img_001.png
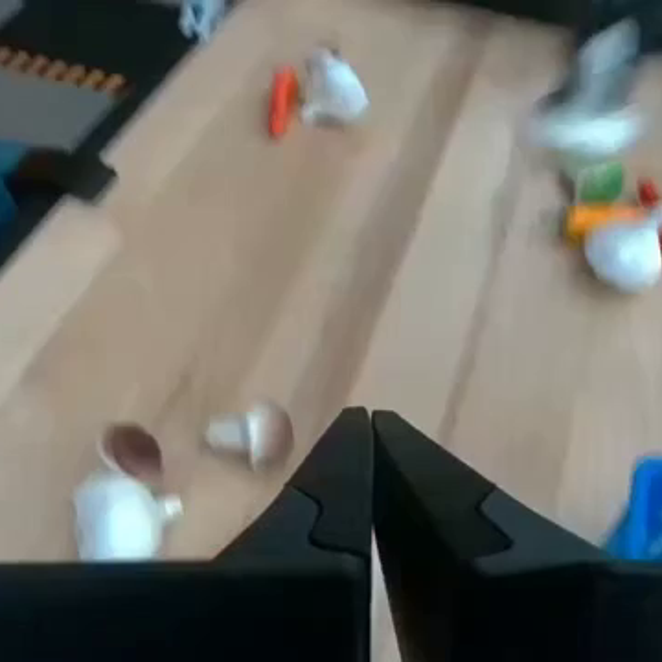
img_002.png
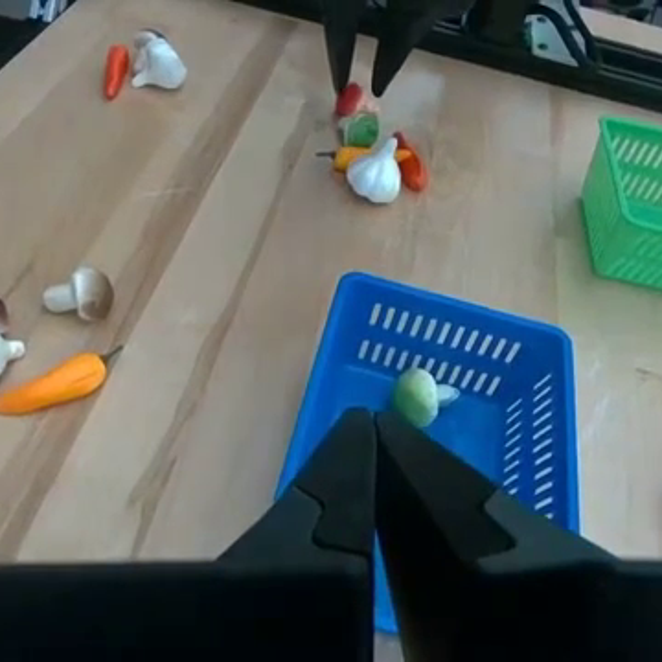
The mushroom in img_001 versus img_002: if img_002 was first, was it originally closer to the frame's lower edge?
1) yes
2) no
2) no
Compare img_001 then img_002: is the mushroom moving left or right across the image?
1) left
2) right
1) left
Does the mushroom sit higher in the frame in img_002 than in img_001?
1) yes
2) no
1) yes
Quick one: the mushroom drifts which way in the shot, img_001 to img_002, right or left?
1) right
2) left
2) left
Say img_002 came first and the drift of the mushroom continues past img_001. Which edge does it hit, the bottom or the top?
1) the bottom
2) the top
1) the bottom
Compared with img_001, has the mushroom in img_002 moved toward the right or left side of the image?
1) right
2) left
2) left
